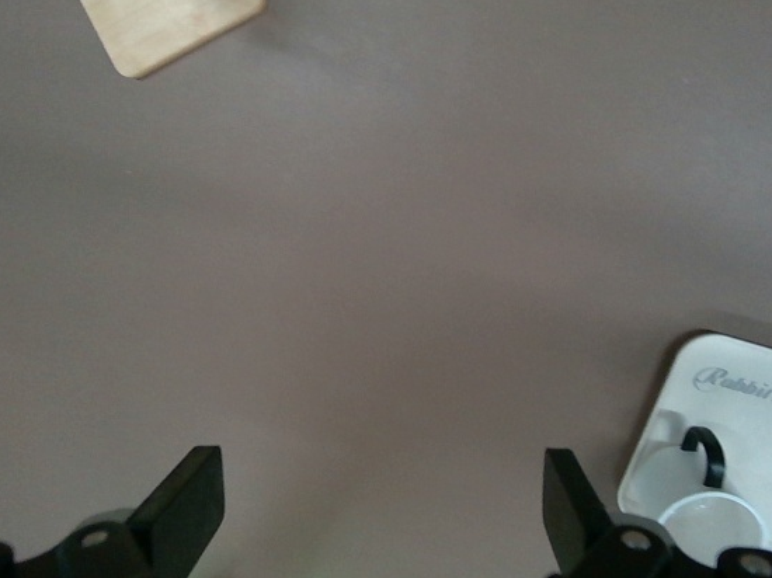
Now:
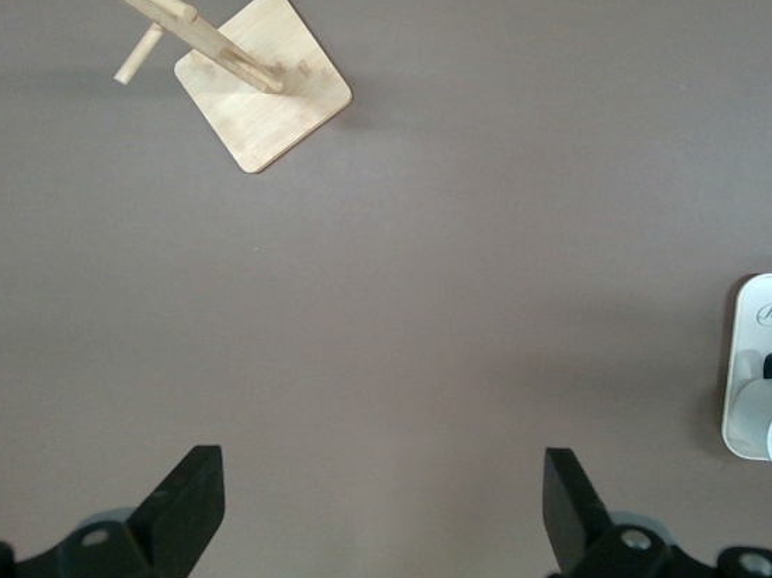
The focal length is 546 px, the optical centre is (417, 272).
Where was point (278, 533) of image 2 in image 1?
[124, 484]
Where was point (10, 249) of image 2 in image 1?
out of view
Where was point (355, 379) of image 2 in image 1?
[225, 346]
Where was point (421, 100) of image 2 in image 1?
[352, 27]
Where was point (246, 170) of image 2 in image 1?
[122, 73]
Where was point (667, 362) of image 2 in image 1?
[579, 405]
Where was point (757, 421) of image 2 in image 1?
[655, 497]
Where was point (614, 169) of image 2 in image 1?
[573, 168]
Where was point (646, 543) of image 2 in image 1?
on the gripper
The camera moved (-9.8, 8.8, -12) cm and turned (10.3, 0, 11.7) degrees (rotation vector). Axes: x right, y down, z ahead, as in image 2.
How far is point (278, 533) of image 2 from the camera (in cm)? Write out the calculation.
In image 1: (124, 484)
Lens distortion: small
Without the rotation = (124, 484) rotated by (-10.3, 0, -11.7) degrees = (158, 670)
Disparity in y = 670 - 533 = 137 px
Pixels from centre = 670 - 272 = 398 px
Depth = (focal length × move down - pixels from centre × move ahead) / disparity = (546 × 8.8 - 398 × (-12)) / 137 = (4804.8 - (-4776)) / 137 = 9580.8 / 137 = 69.9 cm
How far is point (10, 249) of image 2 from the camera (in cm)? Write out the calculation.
In image 1: out of view, so can't triangulate
Depth by eye ≈ 69.4 cm
